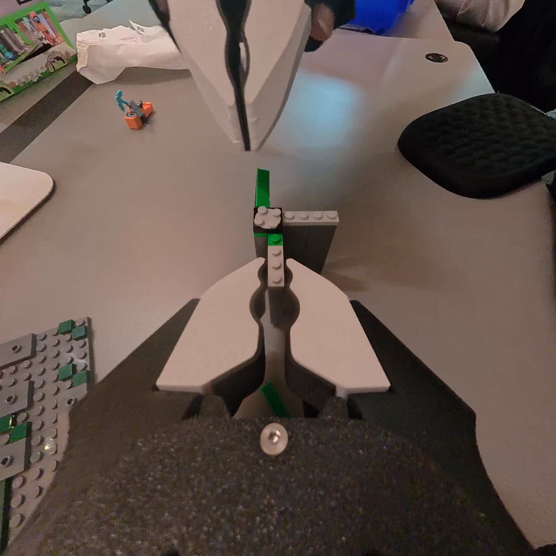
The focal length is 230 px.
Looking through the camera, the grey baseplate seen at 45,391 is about 14.4 cm away.
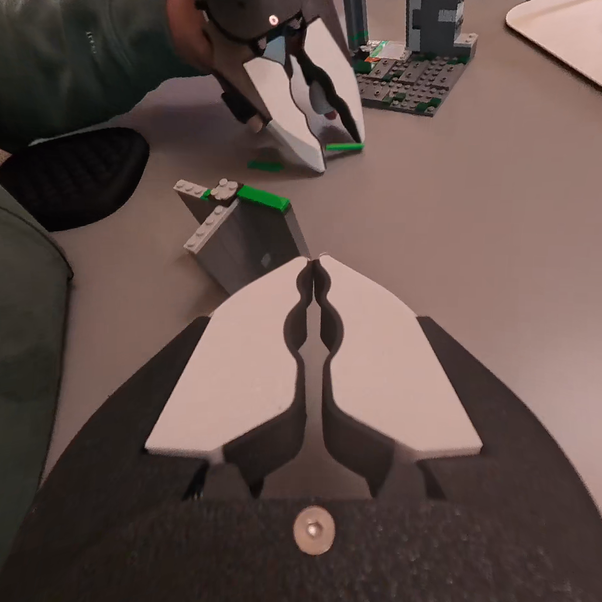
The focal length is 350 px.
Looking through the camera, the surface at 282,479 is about 18.3 cm away.
